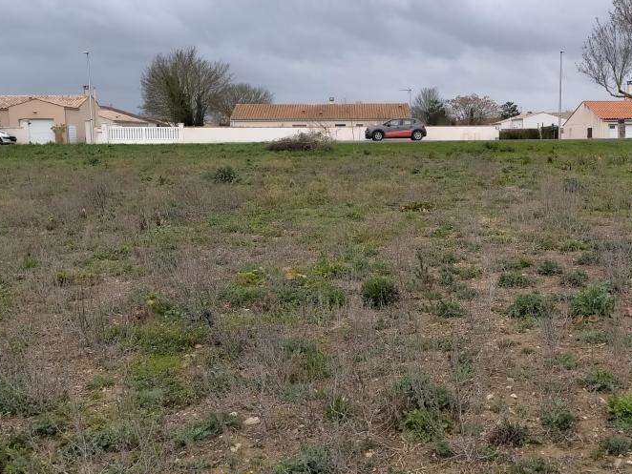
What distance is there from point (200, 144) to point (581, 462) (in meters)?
34.2

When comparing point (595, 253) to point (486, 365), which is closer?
point (486, 365)

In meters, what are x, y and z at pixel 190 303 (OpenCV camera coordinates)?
(-1.16, 0.62, 6.18)

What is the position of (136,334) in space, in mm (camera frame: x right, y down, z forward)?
(-1508, 828, 5704)

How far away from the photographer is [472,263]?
7625mm

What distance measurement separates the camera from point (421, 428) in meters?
3.87

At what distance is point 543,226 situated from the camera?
31.4ft

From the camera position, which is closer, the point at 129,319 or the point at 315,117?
the point at 129,319

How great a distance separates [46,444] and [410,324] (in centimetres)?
285

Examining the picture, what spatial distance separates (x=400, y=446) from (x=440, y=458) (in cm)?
26

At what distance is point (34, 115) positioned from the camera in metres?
52.0

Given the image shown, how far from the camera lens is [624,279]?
6.39m

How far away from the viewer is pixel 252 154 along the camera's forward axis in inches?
1026

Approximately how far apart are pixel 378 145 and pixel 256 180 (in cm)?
1464

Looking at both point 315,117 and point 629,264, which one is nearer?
point 629,264

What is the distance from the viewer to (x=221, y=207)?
1248cm

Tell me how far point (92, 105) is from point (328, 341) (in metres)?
53.9

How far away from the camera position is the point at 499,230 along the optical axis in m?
9.49

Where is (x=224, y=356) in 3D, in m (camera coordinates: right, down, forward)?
(-0.71, 0.94, 5.22)

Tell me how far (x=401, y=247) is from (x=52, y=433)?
5.05 meters

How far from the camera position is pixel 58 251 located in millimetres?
9288

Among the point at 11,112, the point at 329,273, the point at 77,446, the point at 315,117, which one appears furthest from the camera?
the point at 315,117

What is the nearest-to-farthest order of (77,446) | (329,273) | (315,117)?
(77,446) < (329,273) < (315,117)
